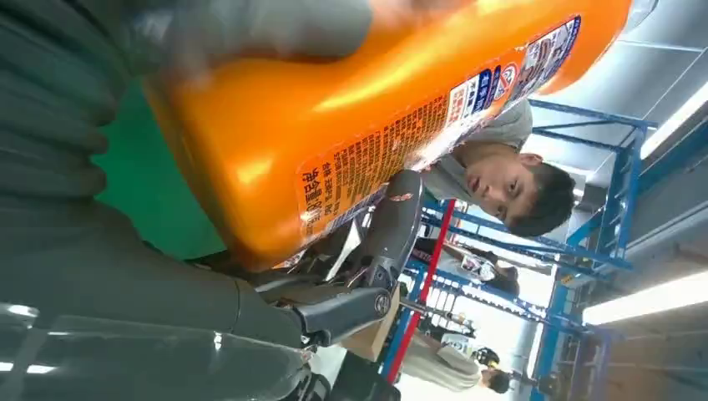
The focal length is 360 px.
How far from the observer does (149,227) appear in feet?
1.043
